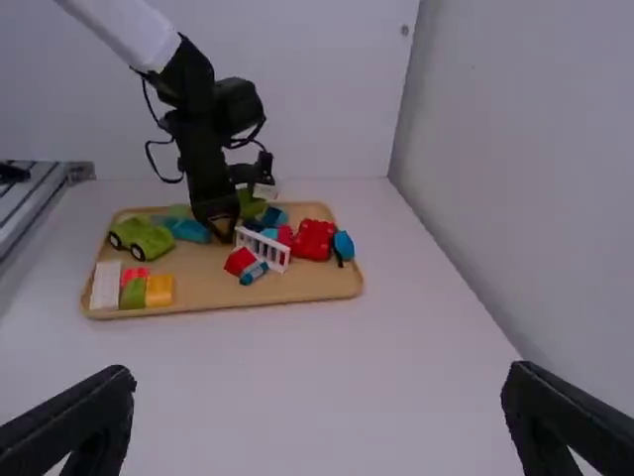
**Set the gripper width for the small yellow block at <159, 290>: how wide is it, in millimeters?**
roughly 33 millimeters

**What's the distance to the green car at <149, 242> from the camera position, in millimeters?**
roughly 579 millimeters

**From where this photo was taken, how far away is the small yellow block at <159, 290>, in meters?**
roughly 0.502 meters

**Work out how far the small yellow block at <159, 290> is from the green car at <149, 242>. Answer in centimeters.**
roughly 10.9 centimeters

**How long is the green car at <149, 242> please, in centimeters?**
roughly 9.3 centimeters

